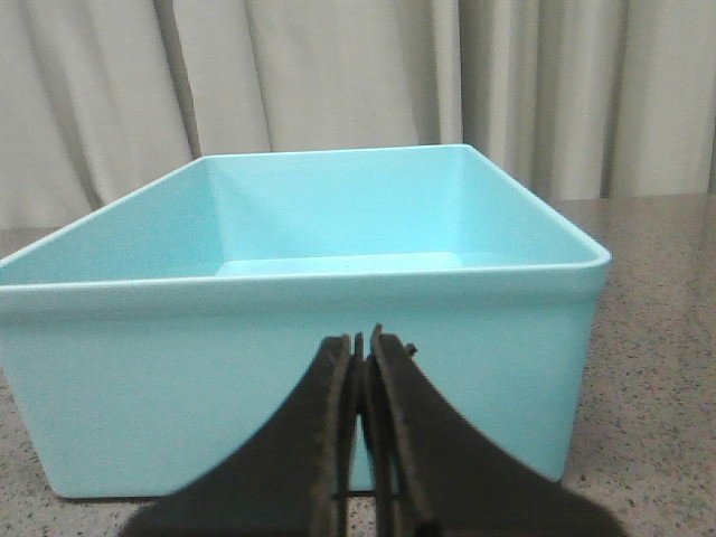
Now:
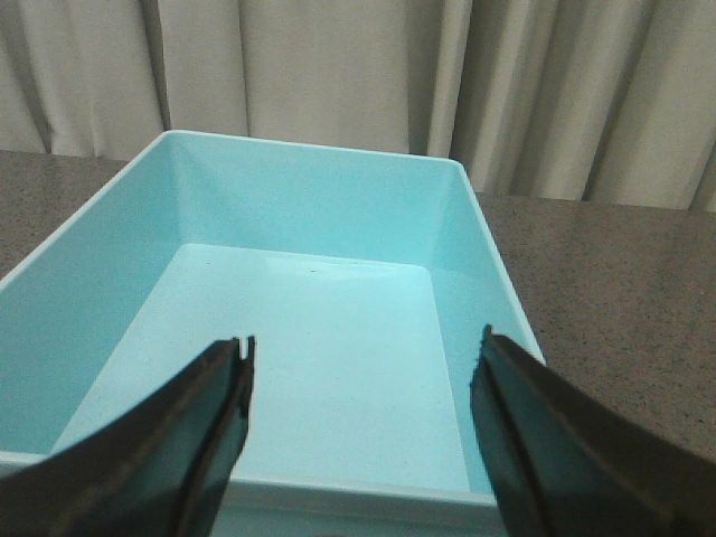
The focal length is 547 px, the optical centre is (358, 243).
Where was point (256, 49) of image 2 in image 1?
[275, 104]
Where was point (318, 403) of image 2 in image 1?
hidden
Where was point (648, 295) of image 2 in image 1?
[679, 251]
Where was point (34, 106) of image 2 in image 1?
[85, 184]
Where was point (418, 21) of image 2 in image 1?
[414, 56]
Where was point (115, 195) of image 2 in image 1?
[162, 191]
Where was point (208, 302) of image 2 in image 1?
hidden
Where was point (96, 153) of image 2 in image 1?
hidden
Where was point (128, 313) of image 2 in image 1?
hidden
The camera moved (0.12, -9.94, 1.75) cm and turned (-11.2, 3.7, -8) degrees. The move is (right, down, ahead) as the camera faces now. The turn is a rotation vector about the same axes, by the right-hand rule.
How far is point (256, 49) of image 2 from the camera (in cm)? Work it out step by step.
Match in image 1: (275, 104)
Lens distortion: small
Without the rotation = (275, 104) rotated by (11.2, -3.7, 8) degrees = (261, -34)
Disparity in y = -34 - 49 = -83 px
Pixels from centre = -34 - 243 = -277 px
Depth = (focal length * move down - pixels from centre * move ahead) / disparity = (547 * (-9.94) - (-277) * 1.75) / (-83) = (-5437.18 - (-484.75)) / (-83) = -4952.43 / (-83) = 59.7 cm
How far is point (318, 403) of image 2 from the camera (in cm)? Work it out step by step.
Match in image 1: hidden, so can't triangulate
Depth ≈ 33.5 cm
